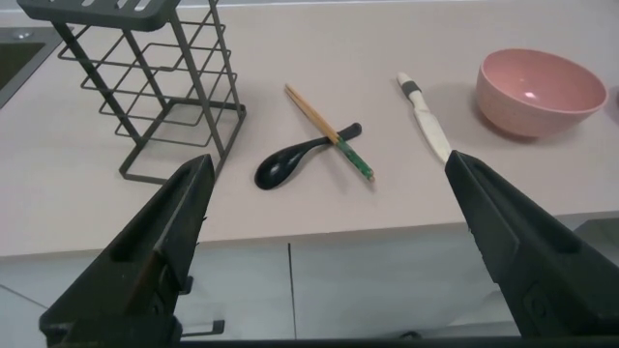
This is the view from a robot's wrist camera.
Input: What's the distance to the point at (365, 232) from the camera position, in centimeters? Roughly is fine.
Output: Roughly 35 cm from the viewpoint.
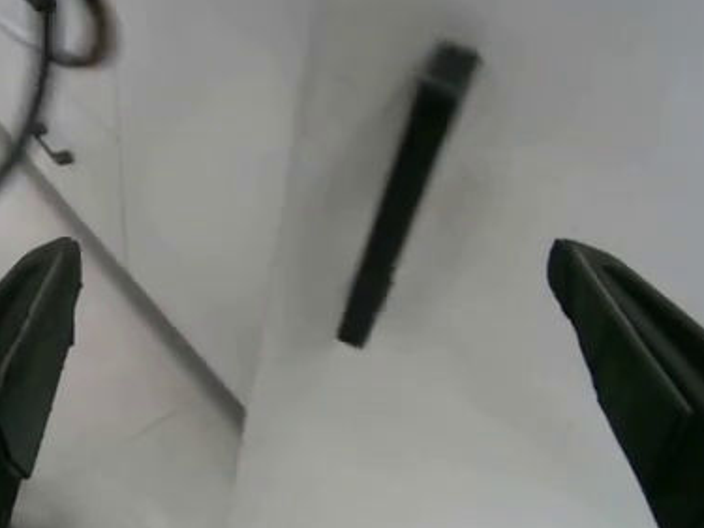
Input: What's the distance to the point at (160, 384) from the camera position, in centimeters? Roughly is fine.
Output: Roughly 84 cm from the viewpoint.
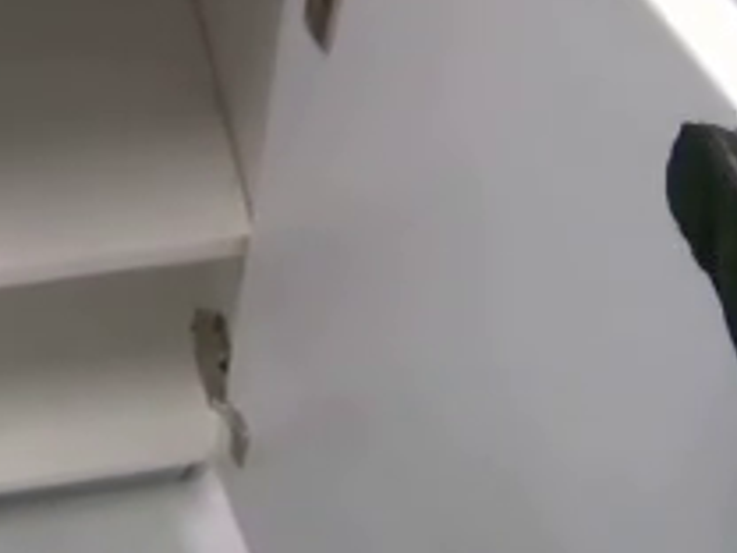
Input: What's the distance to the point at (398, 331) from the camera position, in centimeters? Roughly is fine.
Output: Roughly 48 cm from the viewpoint.
